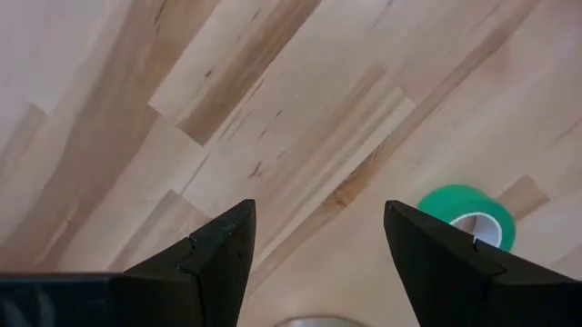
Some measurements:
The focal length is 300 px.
Query: camera distance: the spot at pixel <495, 237> less than the spot at pixel <316, 302>?
Result: Yes.
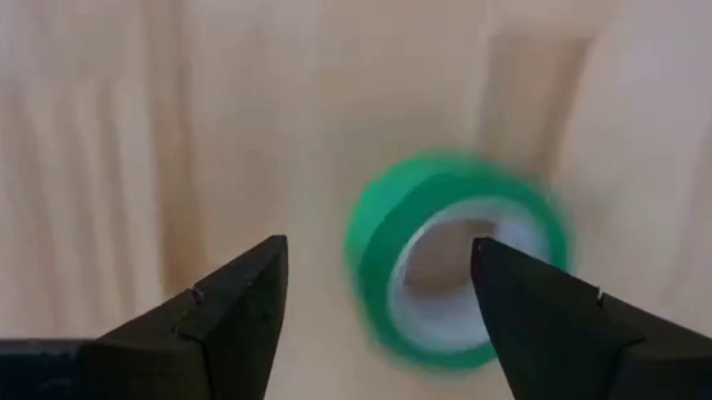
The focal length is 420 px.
Query: camera distance: the spot at pixel <352, 340> less than the spot at pixel <235, 318>?
Result: No.
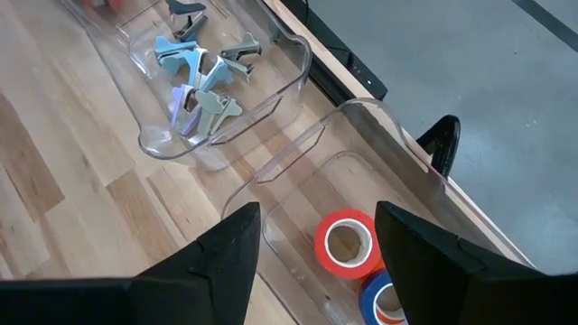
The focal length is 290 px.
Query: camera distance: the spot at pixel <28, 98> less than the spot at pixel <358, 300>?
Result: No.
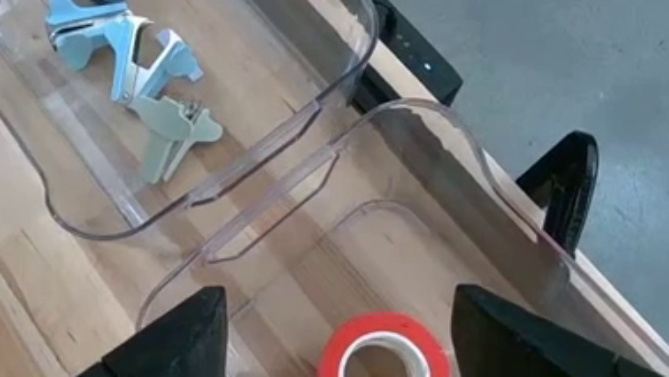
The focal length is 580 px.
Query: camera distance: the spot at pixel <514, 176> less than the spot at pixel <522, 282>?
Result: No.
